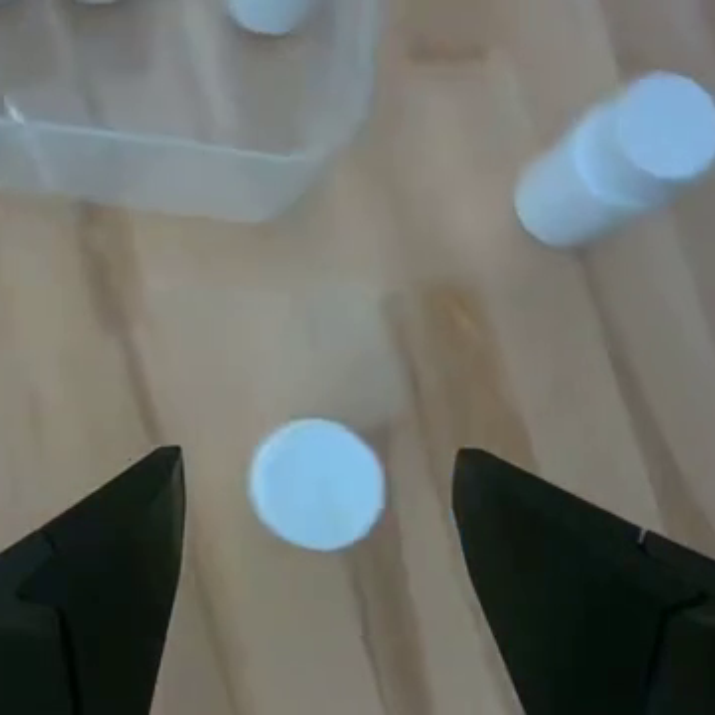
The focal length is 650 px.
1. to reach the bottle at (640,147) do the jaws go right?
yes
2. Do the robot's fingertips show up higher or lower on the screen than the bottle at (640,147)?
In the picture, the robot's fingertips appear lower than the bottle at (640,147).
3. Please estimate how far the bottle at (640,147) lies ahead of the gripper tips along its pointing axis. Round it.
The fingertips would draw level with the bottle at (640,147) after a forward move of 5 inches.
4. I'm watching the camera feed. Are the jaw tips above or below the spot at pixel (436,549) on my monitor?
In the frame, the jaw tips are above the spot at pixel (436,549).
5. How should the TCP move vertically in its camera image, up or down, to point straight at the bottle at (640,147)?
In the camera picture, the jaws need to travel toward the bottle at (640,147) by going up.
